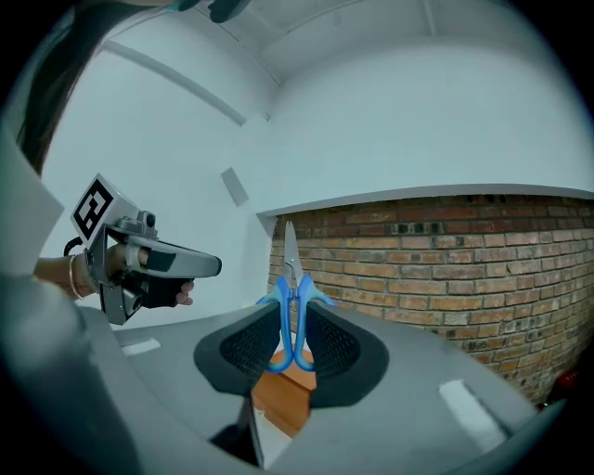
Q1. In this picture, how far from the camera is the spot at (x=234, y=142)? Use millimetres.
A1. 868 millimetres

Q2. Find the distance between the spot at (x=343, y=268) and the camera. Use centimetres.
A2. 61.5 centimetres

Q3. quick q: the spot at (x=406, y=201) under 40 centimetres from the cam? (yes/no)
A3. no

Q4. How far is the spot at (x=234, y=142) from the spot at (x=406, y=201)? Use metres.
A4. 1.136 metres

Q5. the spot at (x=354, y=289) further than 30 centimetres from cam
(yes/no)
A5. yes

